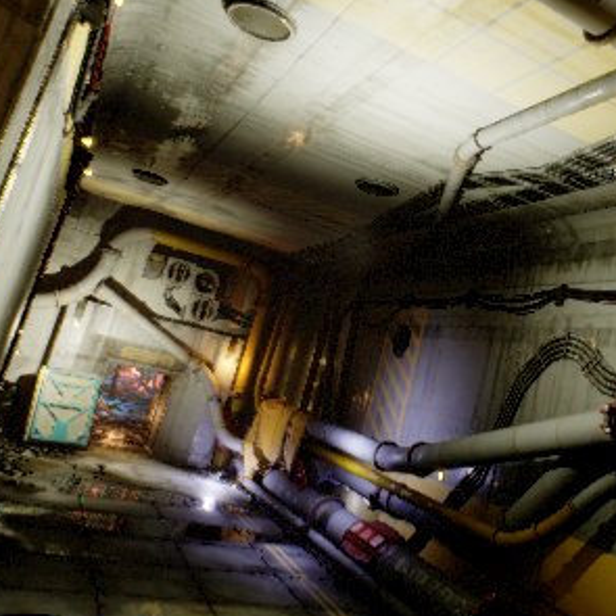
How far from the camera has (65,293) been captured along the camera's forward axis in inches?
810

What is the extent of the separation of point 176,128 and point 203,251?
9.26 metres

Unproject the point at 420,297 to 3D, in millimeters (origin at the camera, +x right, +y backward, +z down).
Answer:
(2902, -16613, -309)

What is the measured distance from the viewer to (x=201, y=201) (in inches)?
726

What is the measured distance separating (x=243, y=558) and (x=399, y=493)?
301cm

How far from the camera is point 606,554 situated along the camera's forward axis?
9.18 metres

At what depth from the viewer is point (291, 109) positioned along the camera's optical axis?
10179 millimetres

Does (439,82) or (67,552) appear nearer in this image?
(439,82)

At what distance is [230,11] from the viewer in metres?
7.64

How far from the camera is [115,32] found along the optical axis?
29.3 ft

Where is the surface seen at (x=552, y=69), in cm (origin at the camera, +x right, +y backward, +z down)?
(267, -676, -262)

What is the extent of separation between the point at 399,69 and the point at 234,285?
49.3ft

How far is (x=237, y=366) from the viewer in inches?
882

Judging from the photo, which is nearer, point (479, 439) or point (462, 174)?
point (462, 174)

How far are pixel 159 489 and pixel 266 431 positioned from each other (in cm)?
380

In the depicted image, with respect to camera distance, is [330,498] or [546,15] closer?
[546,15]

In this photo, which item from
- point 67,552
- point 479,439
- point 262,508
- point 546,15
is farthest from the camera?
point 262,508

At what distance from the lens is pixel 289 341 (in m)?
22.4

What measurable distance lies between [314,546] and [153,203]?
11.0 metres

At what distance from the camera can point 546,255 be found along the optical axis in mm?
12184

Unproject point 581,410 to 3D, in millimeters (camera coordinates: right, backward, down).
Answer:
(4421, -10312, 1638)

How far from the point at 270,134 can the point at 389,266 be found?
6.80 meters

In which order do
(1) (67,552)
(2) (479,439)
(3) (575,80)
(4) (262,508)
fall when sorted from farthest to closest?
(4) (262,508) → (1) (67,552) → (2) (479,439) → (3) (575,80)
